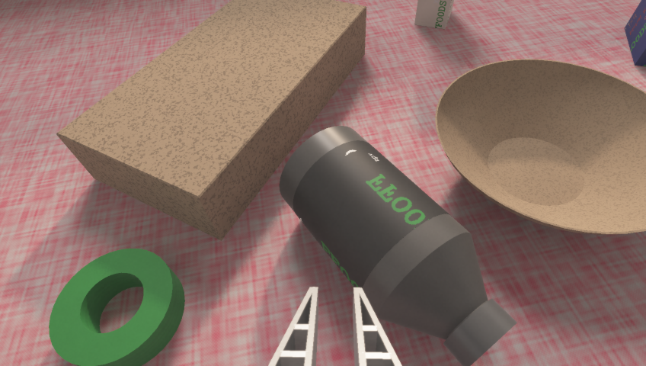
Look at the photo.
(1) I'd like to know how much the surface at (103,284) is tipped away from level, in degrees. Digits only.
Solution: 89
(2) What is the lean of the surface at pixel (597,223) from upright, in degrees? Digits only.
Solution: 50
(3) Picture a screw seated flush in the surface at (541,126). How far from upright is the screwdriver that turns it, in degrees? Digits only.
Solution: 34
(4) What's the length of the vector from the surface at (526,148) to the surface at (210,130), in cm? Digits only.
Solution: 22
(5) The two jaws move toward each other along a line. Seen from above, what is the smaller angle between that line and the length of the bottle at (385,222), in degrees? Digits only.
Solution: 53
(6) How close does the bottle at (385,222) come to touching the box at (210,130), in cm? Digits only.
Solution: 3
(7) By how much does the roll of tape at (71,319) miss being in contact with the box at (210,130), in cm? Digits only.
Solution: 3
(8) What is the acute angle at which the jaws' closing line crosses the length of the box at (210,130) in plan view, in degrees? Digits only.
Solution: 64
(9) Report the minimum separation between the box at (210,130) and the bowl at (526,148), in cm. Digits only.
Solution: 9
